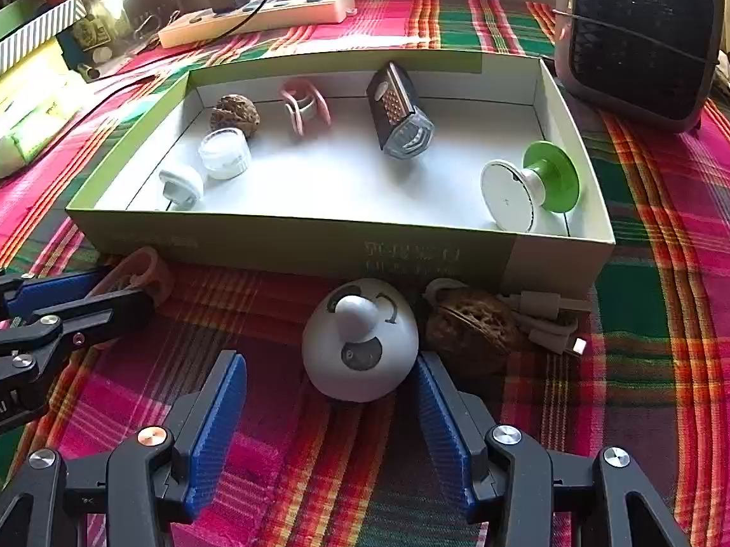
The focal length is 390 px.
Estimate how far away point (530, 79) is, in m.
0.194
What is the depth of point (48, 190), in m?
0.264
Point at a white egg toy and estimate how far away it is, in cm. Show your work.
Pixel: (361, 338)
Endpoints: (304, 360), (414, 323)
Span in pixels = sqrt((414 - 304)^2 + (360 - 323)^2) = 116 px
True span ≈ 3.5 cm
Distance = focal length * true span / span in pixels = 390 * 3.5 / 116 = 11.8 cm
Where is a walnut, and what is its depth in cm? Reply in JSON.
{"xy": [234, 112], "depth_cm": 21.3}
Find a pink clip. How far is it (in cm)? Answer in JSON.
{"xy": [297, 91], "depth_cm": 23.0}
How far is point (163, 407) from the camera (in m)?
0.135
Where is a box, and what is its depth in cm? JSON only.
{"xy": [322, 204], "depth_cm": 18.5}
